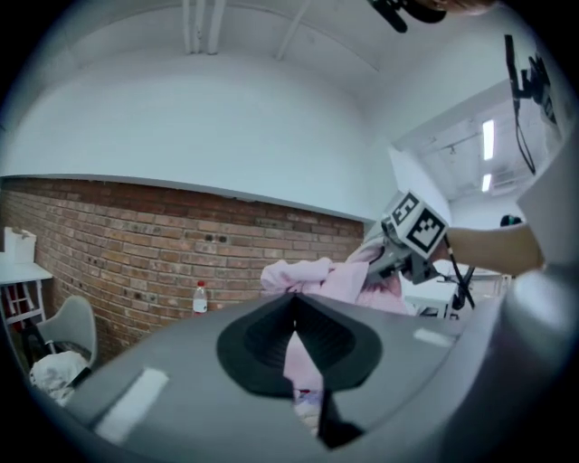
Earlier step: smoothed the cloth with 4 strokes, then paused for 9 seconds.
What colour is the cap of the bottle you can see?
Red
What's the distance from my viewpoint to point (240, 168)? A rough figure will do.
62 cm.
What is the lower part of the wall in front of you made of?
Brick
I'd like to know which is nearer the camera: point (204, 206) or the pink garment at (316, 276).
The pink garment at (316, 276).
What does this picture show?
A wide-angle view over a grey table with pink cloth on it, a second gripper carrying black-and-white markers, a small bottle, and a brick and white wall behind.
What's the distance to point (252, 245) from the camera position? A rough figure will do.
73 cm.
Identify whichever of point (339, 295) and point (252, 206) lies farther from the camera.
Point (252, 206).
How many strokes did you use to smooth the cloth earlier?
I used 4 strokes to smooth the cloth.
